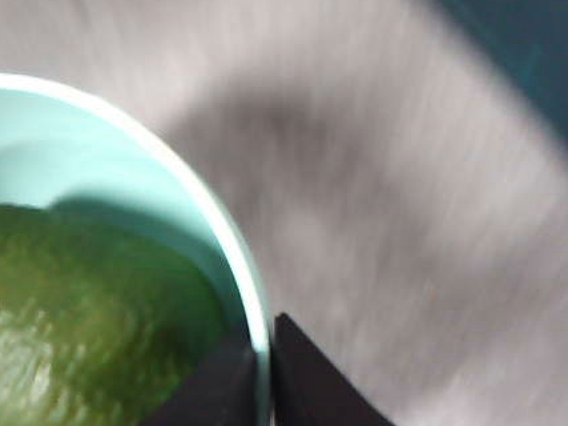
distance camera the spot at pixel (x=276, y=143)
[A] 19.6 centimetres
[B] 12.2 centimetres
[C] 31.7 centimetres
A

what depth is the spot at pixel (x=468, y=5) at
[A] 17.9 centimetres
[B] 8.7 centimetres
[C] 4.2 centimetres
A

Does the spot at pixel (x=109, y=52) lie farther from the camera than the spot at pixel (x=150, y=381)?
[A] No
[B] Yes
B

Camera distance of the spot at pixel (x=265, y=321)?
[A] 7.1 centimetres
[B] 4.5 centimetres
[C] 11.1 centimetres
C

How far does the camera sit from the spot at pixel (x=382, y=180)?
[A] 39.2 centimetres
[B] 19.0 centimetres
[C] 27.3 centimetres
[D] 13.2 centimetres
B

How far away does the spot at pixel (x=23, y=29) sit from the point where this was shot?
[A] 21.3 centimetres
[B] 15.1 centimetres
A

